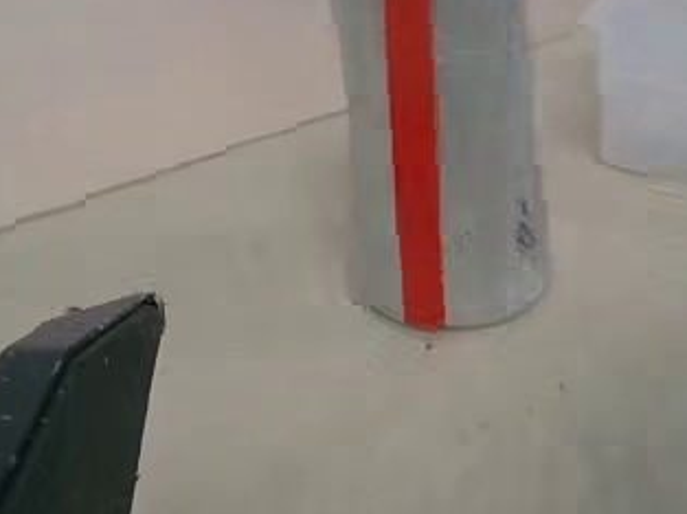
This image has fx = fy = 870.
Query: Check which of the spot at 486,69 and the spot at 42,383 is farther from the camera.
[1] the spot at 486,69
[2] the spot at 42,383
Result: [1] the spot at 486,69
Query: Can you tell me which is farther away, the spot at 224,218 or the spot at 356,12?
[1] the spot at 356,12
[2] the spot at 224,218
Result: [2] the spot at 224,218
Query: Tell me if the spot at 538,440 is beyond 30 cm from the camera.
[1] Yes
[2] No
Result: [2] No
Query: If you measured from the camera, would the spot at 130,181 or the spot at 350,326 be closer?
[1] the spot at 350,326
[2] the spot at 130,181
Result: [1] the spot at 350,326
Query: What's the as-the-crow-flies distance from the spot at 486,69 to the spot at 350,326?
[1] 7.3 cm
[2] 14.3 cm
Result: [1] 7.3 cm
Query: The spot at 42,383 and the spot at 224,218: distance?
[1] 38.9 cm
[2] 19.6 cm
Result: [2] 19.6 cm
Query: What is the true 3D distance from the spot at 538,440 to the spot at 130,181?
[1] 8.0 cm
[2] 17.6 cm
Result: [2] 17.6 cm
